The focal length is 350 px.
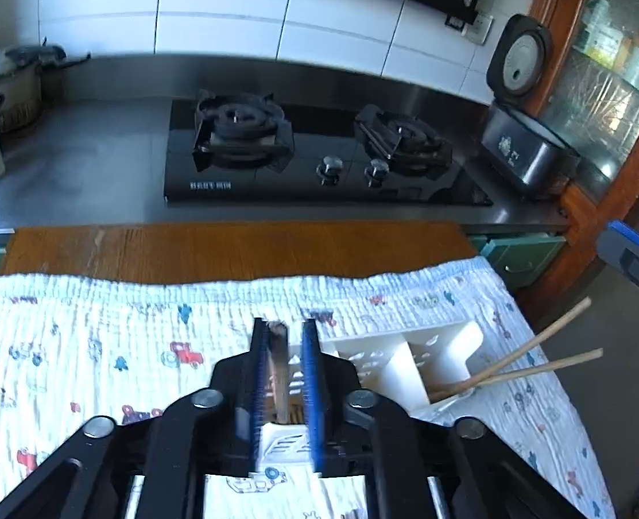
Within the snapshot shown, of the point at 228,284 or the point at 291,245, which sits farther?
the point at 291,245

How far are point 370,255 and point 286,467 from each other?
0.34 metres

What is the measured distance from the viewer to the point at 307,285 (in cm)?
45.4

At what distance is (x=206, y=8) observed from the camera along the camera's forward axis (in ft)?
2.22

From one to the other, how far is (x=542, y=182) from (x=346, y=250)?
703 mm

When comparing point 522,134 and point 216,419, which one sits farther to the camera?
point 522,134

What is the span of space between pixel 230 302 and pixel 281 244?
132mm

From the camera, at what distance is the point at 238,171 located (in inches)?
24.75

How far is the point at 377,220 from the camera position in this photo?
614mm

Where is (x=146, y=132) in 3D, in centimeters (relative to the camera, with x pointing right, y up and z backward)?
(-36.3, 26.8, -65.2)

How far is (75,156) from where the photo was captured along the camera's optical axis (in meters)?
0.55

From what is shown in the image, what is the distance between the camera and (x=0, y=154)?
43.8 cm

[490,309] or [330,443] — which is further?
[490,309]

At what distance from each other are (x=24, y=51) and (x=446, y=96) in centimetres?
121.5

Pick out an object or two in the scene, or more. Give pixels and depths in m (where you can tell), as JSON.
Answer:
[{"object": "wooden chopstick", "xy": [279, 375]}, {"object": "patterned cloth", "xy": [81, 347], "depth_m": 0.313}, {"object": "white slotted utensil holder", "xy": [402, 358], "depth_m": 0.277}, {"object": "wooden cabinet", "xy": [626, 42]}, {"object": "pot", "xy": [16, 97], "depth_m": 0.493}, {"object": "rice cooker", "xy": [523, 134], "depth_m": 0.819}]

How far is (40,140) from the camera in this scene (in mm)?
552

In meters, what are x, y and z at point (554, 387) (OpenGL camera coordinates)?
(0.368, -0.200, -0.434)

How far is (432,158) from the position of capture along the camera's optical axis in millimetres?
844
